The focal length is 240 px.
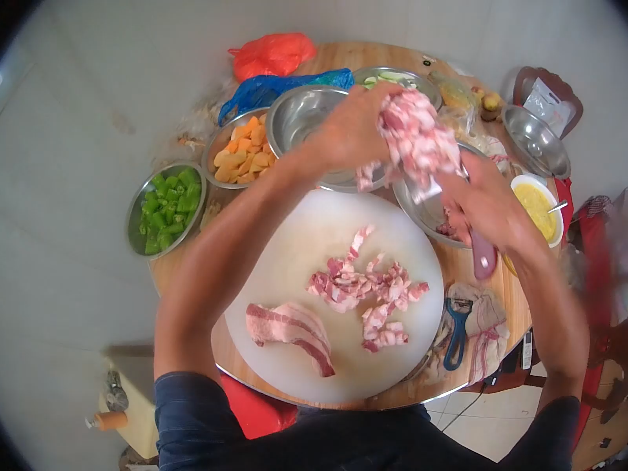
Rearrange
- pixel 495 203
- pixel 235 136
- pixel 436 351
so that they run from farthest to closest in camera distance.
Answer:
pixel 235 136 > pixel 436 351 > pixel 495 203

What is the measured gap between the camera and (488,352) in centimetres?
34.5

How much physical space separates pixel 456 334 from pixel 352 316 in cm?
20.9

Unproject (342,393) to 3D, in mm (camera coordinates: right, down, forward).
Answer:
(50, 289, 374)

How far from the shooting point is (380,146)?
0.246m

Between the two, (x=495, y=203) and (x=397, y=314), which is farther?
(x=397, y=314)

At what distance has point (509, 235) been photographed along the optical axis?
0.550 ft

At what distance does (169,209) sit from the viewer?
1.664 feet

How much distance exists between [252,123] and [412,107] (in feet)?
1.540

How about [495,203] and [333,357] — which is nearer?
[495,203]

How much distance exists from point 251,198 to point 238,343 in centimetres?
32.0

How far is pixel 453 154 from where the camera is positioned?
0.708ft

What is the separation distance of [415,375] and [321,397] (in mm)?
180

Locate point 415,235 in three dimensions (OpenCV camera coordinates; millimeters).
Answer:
(201, -1, 448)

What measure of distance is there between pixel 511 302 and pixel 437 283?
21.5cm

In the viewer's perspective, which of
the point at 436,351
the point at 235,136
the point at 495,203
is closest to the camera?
the point at 495,203

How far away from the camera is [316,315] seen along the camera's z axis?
389 mm

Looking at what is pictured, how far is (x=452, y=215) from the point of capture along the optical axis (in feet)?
0.769

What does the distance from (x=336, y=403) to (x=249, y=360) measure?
185 mm

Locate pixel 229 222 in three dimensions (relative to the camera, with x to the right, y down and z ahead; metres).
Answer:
(-0.079, -0.012, 0.217)

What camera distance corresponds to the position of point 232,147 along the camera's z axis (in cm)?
60.0

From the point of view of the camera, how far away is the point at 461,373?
353 mm
